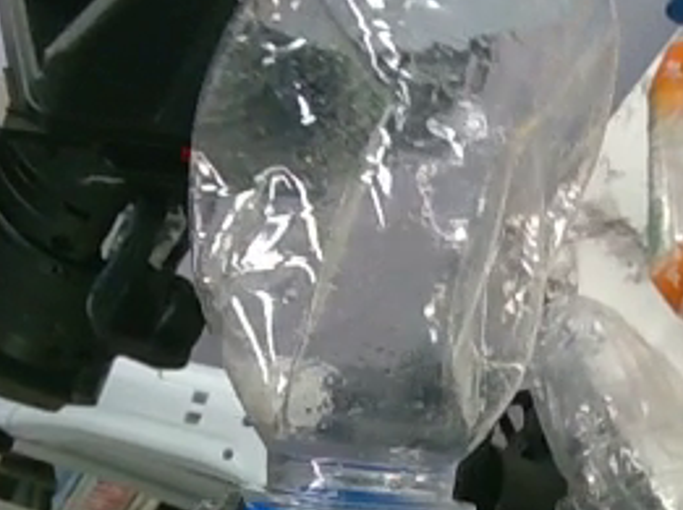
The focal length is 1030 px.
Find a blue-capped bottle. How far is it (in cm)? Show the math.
Pixel: (406, 103)
Endpoints: (199, 116), (564, 229)
Apparent size = sqrt((564 - 199)**2 + (229 - 116)**2) = 382 px
Actual size ~ 5.1 cm
Distance = focal length * actual size / apparent size = 1030 * 5.1 / 382 = 13.8 cm
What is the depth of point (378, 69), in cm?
12.8
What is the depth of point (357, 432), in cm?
13.0
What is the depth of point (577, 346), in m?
0.511
